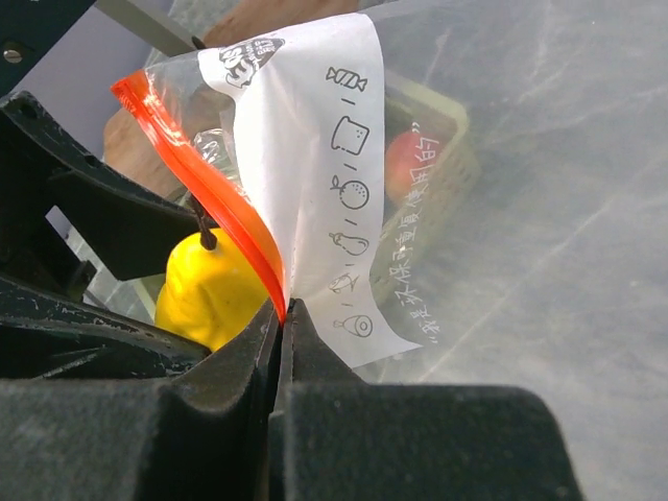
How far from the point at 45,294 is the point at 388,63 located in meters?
0.40

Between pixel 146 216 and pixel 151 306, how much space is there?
243 mm

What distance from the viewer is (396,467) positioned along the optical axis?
3.0 cm

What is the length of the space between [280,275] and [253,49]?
67 mm

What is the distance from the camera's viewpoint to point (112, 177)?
7.95 inches

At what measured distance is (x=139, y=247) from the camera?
8.63 inches

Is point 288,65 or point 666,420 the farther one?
point 666,420

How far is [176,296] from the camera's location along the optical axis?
15.5 cm

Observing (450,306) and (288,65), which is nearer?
(288,65)

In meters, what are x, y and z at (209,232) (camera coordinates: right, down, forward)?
(-0.044, -0.006, 0.156)

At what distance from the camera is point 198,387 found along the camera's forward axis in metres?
0.07

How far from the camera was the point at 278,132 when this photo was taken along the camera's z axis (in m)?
0.13

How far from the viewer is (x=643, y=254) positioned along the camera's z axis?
310 millimetres

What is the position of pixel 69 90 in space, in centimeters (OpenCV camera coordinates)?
(-42.4, -25.7, 69.1)

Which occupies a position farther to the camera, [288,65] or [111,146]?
[111,146]

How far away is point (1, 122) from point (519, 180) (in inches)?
13.32

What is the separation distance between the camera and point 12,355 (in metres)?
0.15
